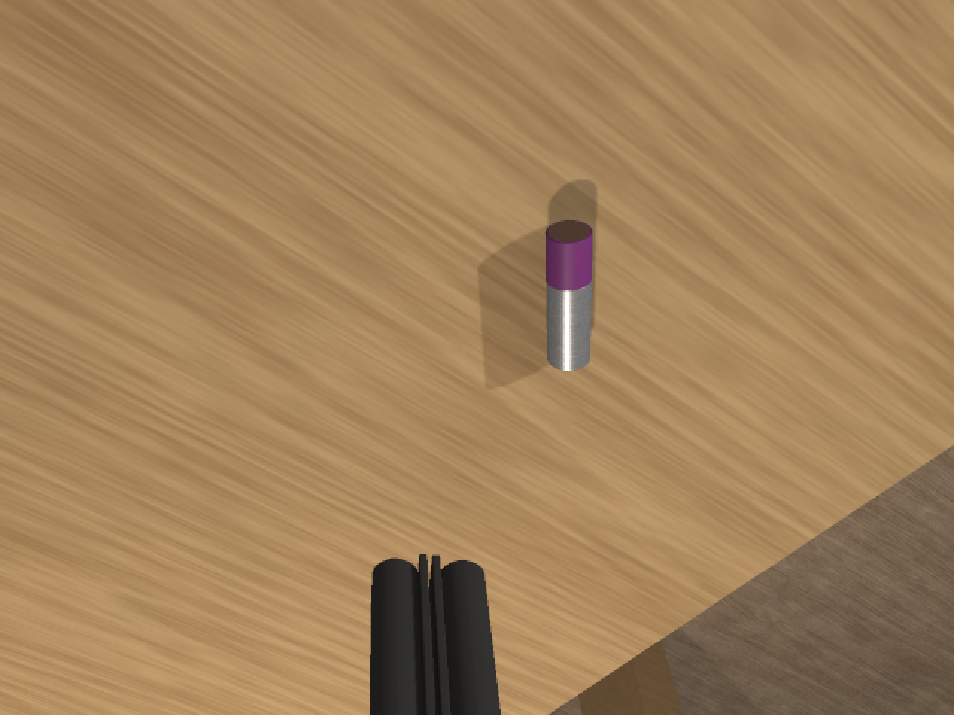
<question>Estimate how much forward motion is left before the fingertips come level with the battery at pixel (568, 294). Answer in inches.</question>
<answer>6.3 inches</answer>
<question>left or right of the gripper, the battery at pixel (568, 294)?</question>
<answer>Right</answer>
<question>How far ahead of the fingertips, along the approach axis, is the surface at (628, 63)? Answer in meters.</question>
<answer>0.173 meters</answer>
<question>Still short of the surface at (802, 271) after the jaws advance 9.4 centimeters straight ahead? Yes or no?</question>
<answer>Yes</answer>
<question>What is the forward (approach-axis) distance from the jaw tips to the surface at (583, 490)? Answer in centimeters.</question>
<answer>17.6 centimeters</answer>
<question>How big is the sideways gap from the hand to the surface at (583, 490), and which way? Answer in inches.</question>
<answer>3.0 inches to the right</answer>
